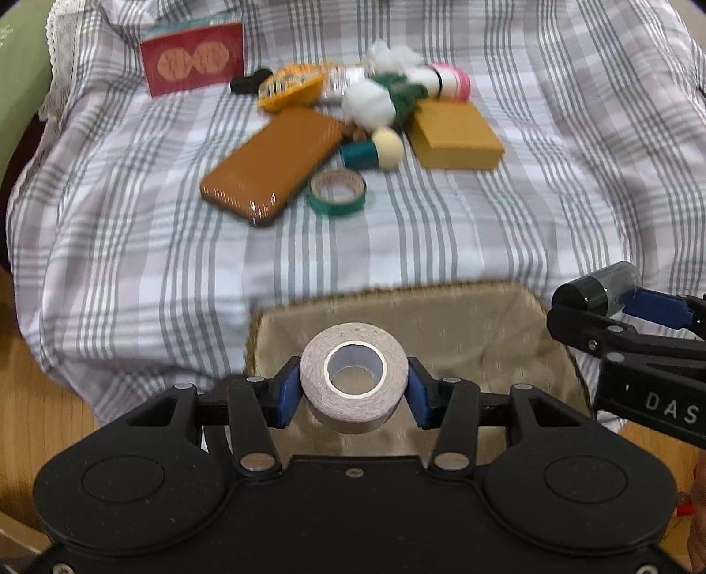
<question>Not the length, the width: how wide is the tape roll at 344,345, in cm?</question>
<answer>approx. 4 cm</answer>
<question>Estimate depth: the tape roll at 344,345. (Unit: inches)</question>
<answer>approx. 5 in</answer>
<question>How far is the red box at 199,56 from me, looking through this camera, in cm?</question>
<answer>approx. 30 cm</answer>
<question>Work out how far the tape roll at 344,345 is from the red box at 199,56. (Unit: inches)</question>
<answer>approx. 16 in</answer>
